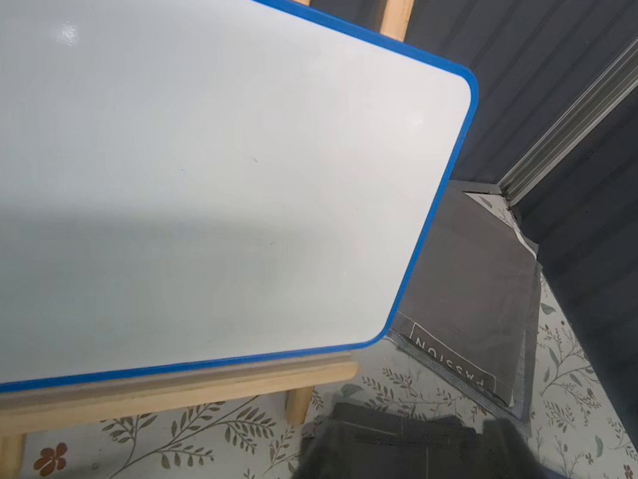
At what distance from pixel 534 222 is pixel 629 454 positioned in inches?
14.22

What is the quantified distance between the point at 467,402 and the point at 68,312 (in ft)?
1.23

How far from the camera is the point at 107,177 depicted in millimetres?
201

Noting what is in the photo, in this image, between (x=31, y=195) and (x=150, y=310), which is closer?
(x=31, y=195)

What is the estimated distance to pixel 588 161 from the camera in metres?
0.56

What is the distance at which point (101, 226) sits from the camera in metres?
0.21

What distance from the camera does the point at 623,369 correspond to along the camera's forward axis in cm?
52.1

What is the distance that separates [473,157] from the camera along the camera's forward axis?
615mm

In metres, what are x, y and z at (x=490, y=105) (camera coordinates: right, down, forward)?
(0.251, -0.184, 0.525)

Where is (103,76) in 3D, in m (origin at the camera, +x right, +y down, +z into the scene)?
(-0.082, -0.062, 0.179)

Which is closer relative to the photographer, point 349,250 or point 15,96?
point 15,96

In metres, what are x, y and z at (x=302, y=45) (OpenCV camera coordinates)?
(-0.006, -0.086, 0.187)

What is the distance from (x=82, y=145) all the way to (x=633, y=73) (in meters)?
0.66

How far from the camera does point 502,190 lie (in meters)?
0.70

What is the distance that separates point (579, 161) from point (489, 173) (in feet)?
0.51

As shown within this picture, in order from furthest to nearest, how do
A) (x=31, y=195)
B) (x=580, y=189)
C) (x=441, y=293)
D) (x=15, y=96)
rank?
(x=580, y=189) → (x=441, y=293) → (x=31, y=195) → (x=15, y=96)

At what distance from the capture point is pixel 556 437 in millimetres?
434

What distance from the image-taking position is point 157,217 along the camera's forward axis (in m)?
0.22

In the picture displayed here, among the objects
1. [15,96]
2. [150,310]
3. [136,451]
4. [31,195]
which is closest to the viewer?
[15,96]

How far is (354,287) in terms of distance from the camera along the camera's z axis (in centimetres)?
28.2

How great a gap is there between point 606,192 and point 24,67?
2.190ft

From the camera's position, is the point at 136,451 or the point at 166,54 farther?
the point at 136,451

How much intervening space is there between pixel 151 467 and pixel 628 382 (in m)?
0.61
